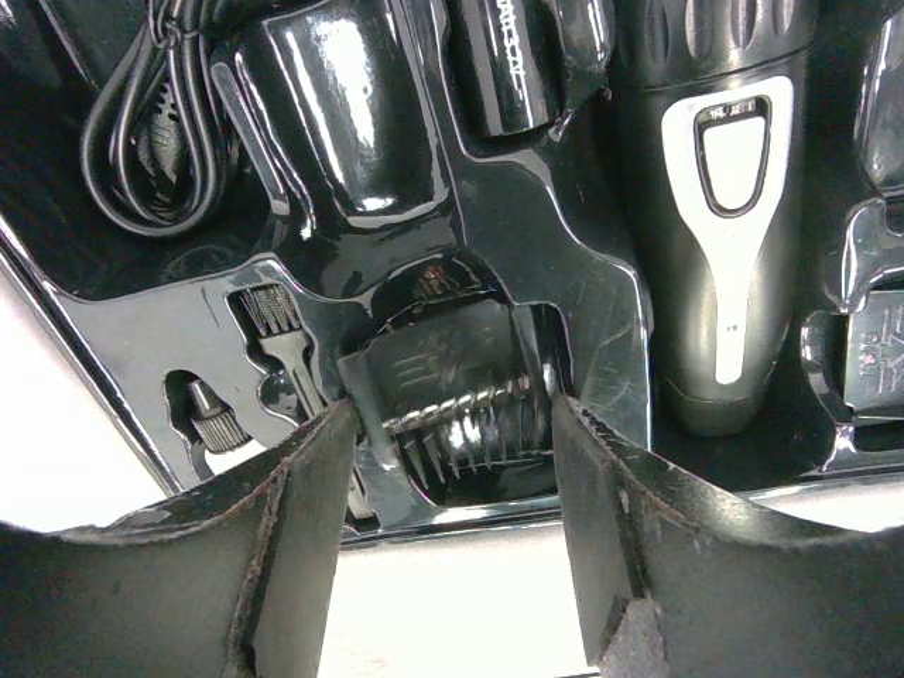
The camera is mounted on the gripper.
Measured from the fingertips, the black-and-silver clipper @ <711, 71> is 9.7 centimeters away.
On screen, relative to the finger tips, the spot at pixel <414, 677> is lower.
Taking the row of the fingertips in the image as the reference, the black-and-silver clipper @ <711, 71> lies above it.
